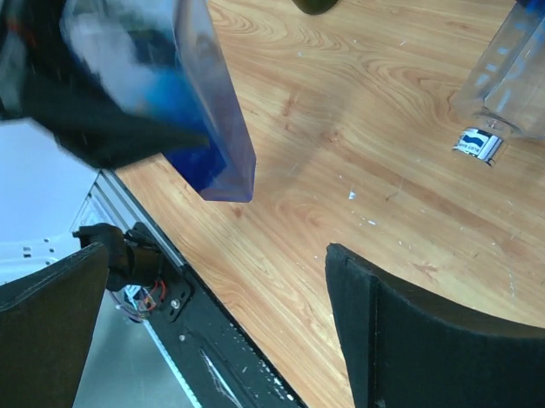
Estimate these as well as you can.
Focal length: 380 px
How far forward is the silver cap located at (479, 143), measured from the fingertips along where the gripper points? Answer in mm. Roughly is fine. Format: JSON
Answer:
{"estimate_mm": 146}
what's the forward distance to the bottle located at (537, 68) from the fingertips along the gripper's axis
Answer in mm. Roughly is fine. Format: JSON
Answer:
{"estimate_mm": 186}
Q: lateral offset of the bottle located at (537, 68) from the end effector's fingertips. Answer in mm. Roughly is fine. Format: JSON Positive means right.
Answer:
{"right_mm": 244}
